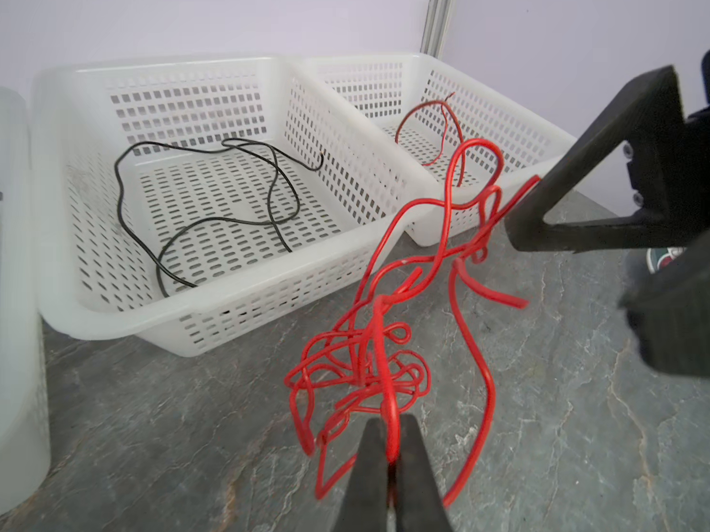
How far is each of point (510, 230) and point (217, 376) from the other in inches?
9.36

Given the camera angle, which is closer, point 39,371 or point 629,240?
point 629,240

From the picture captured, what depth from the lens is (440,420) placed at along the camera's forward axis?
25.4 centimetres

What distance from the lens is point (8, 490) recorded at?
18.5 cm

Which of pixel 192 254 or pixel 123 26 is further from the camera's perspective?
pixel 123 26

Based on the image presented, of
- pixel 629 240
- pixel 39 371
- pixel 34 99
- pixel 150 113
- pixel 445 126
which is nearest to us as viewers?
pixel 629 240

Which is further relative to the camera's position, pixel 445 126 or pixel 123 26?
pixel 445 126

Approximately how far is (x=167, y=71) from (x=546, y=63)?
589 millimetres

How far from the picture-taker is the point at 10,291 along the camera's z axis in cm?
17.7

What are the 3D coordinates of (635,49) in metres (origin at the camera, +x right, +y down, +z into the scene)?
(0.421, -0.304, 0.437)

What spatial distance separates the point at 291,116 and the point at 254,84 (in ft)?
0.198

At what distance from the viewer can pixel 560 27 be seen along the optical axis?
499 mm

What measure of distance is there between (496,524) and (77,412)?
0.957 ft

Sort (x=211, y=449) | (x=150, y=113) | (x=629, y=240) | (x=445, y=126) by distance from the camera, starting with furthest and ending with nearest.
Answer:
(x=445, y=126), (x=150, y=113), (x=211, y=449), (x=629, y=240)

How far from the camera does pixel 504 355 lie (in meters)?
0.295

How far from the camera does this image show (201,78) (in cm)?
40.7

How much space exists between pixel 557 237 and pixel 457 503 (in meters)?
0.190

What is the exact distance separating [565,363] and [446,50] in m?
0.647

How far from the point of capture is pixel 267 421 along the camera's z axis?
24.6 centimetres

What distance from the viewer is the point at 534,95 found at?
1.865 feet

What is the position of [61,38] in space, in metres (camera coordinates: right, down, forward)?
(-0.331, -0.241, 0.390)

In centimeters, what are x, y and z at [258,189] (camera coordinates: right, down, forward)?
(-11.6, -8.9, 40.8)

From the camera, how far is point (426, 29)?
2.184 feet
